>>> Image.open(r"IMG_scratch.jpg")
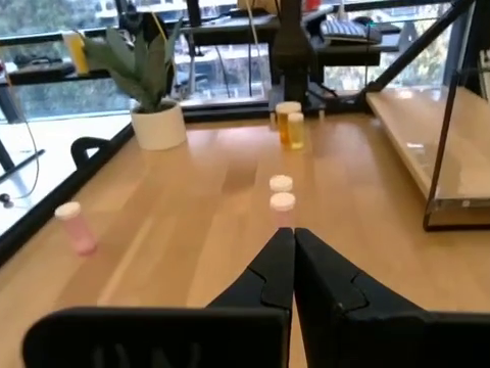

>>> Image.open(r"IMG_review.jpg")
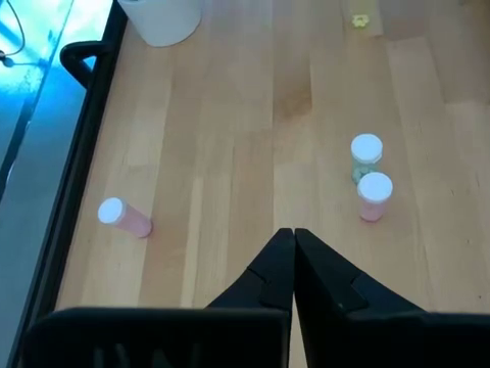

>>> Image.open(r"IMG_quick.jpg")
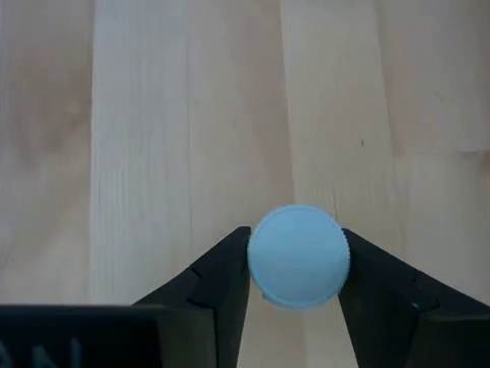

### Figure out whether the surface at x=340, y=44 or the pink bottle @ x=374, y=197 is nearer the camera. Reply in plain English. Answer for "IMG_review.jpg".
Going with the pink bottle @ x=374, y=197.

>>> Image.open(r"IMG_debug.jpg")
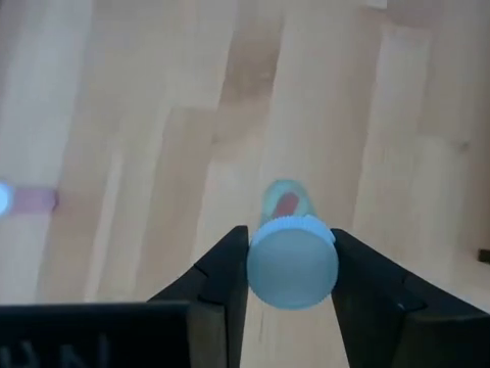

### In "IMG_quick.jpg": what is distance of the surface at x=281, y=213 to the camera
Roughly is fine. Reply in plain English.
9 cm.

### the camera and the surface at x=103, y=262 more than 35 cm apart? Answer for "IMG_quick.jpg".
no

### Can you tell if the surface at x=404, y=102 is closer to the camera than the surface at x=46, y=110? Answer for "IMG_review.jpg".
yes

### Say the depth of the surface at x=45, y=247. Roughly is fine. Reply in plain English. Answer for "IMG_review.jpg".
Maybe 38 cm.

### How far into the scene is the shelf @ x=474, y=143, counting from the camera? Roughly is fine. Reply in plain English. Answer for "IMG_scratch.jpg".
The camera is 44 cm from the shelf @ x=474, y=143.

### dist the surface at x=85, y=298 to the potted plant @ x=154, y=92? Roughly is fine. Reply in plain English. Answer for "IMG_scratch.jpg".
Approximately 40 cm.

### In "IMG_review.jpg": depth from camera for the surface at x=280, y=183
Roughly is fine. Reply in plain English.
36 cm or so.

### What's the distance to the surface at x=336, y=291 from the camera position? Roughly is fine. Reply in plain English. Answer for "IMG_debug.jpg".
I'd estimate 9 cm.

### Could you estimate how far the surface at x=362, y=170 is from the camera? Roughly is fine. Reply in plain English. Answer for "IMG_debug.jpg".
The depth is 30 cm.

